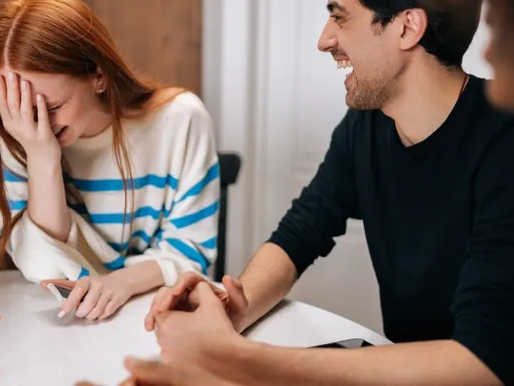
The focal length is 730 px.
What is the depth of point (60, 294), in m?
1.292
